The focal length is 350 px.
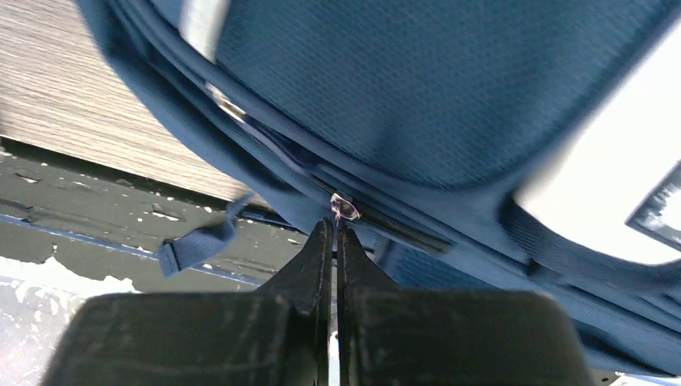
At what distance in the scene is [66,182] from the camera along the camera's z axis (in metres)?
0.245

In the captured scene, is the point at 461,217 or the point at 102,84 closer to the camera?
the point at 461,217

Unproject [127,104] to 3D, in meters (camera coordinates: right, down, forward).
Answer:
(-0.133, -0.055, 0.213)

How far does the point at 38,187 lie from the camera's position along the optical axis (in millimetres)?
248

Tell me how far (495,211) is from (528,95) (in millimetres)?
52

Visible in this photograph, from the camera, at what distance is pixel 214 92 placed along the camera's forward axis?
0.152 meters

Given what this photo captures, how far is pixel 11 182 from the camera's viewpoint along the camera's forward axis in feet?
0.808

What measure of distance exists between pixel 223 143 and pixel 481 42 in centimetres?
12.0

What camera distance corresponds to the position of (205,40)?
0.140 meters

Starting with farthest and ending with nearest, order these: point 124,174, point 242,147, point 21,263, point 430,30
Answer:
point 21,263 → point 124,174 → point 242,147 → point 430,30

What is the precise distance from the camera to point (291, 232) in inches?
10.14

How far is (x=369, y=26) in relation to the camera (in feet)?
0.405

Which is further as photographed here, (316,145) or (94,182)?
(94,182)

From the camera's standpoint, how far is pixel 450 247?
0.164 meters

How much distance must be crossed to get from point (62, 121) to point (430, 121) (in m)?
0.232

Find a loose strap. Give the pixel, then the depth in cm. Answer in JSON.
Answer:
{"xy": [197, 242], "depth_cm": 26.3}

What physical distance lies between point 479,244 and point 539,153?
0.051m

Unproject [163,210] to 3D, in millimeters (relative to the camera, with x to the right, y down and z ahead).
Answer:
(-132, 12, 254)
